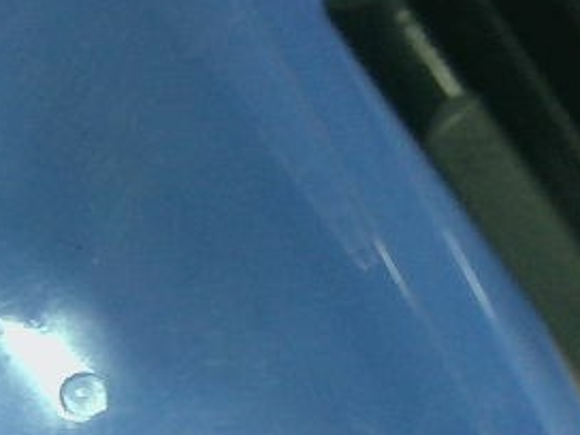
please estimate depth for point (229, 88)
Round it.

Seen from the camera, point (229, 88) lies at a depth of 31 centimeters.

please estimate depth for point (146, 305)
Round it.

Seen from the camera, point (146, 305) lies at a depth of 31 centimeters.

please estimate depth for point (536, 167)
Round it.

Seen from the camera, point (536, 167) lies at a depth of 17 centimeters.

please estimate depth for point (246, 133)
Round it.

Seen from the camera, point (246, 133) lies at a depth of 32 centimeters.

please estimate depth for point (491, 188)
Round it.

Seen from the camera, point (491, 188) lies at a depth of 17 centimeters.

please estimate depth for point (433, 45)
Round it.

Seen from the camera, point (433, 45) lies at a depth of 17 centimeters.

